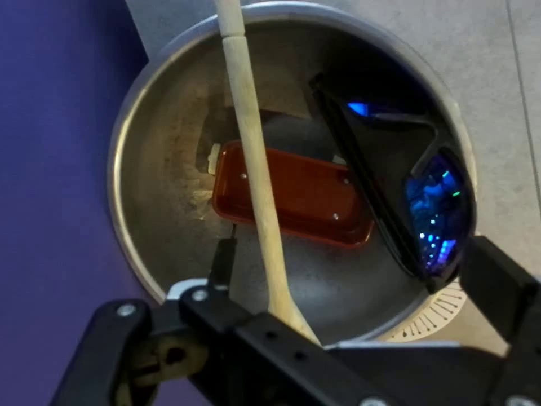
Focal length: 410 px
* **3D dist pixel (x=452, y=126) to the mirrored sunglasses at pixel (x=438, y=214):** 0.043 m
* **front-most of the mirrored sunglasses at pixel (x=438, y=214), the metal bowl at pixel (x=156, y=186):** the mirrored sunglasses
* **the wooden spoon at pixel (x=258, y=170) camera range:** 0.201 m
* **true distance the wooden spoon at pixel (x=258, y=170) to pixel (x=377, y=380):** 0.131 m
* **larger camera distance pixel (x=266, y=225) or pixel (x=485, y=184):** pixel (x=485, y=184)
